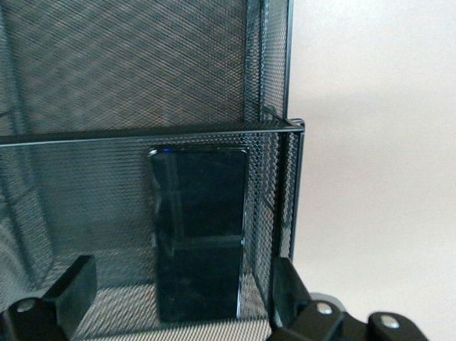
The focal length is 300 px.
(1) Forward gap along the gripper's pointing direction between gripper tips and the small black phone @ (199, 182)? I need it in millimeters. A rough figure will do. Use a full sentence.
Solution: Measured along the approach axis, the fingertips are short of the small black phone by 60 mm.
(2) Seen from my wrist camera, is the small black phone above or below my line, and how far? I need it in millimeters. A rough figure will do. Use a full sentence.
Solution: The gripper's vertical error to the small black phone, expressed in its own frame, is 33 mm up.
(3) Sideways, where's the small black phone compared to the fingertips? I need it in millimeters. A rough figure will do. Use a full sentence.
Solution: Relative to the jaws, the side-to-side position of the small black phone is 6 mm right.
